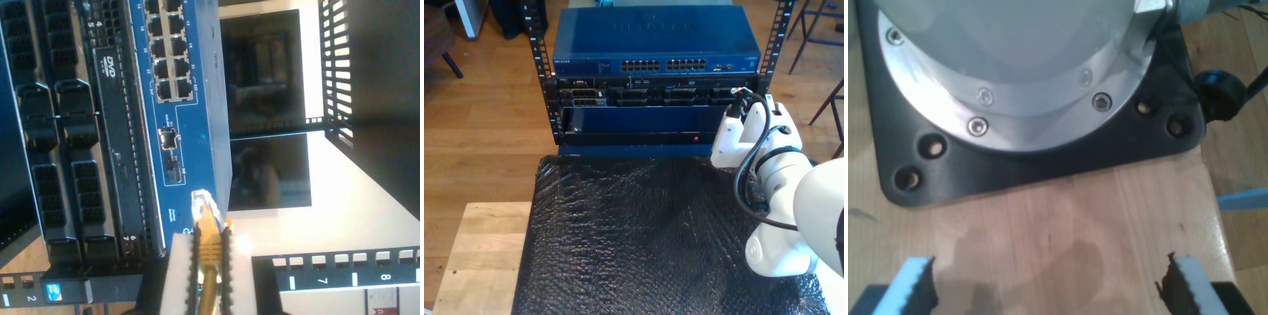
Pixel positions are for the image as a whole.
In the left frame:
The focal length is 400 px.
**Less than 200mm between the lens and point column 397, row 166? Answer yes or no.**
no

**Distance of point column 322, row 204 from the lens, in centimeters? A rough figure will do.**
About 295cm.

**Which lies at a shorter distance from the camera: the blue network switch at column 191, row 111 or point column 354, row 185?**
Going with the blue network switch at column 191, row 111.

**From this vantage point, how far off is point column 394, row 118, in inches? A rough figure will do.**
It's roughly 13in from the lens.

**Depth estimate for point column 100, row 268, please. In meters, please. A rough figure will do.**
Roughly 0.29m.

